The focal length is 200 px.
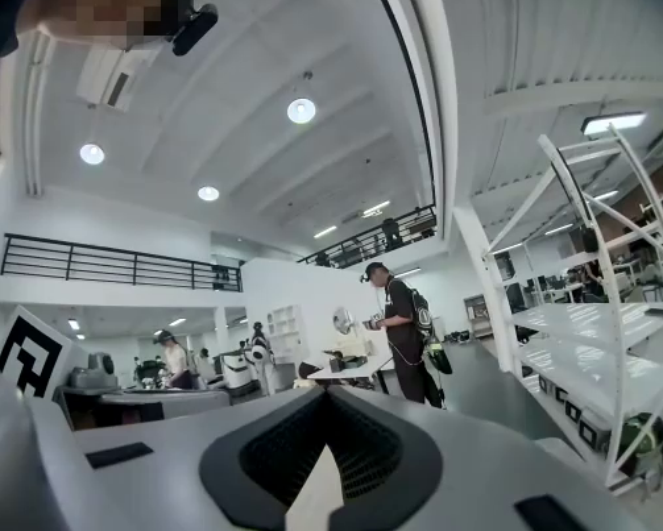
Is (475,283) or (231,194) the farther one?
(231,194)

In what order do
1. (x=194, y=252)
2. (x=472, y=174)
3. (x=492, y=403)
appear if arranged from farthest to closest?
(x=194, y=252) → (x=472, y=174) → (x=492, y=403)

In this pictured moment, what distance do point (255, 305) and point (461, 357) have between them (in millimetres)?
5122

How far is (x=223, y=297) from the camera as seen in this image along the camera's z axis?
5.080m

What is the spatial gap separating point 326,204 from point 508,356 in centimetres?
733.5

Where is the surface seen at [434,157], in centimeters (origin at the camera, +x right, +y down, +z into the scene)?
(118.6, -128.4, 206.9)

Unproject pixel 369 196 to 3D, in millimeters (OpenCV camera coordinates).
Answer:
(1531, -2784, 7859)

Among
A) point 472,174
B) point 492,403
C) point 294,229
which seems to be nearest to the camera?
point 492,403

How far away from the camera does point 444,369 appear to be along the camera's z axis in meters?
1.402

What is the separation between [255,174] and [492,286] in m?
6.412

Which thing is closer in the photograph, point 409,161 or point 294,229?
point 409,161

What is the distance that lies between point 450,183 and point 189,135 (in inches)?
220.48

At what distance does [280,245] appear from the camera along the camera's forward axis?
7.873 meters

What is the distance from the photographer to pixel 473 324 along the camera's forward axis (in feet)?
15.526

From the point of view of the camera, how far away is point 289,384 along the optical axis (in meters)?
3.940

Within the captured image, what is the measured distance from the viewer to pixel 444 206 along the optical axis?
10.035 feet

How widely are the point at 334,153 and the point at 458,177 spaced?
459.9 centimetres

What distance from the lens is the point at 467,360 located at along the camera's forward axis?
2921 mm

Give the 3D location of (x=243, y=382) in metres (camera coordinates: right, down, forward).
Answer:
(-1.998, 2.594, 3.776)

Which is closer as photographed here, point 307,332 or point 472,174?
point 472,174

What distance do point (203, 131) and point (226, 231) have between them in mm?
3030

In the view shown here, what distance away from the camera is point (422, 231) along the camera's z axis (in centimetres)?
528.3

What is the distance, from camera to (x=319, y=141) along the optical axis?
5173mm
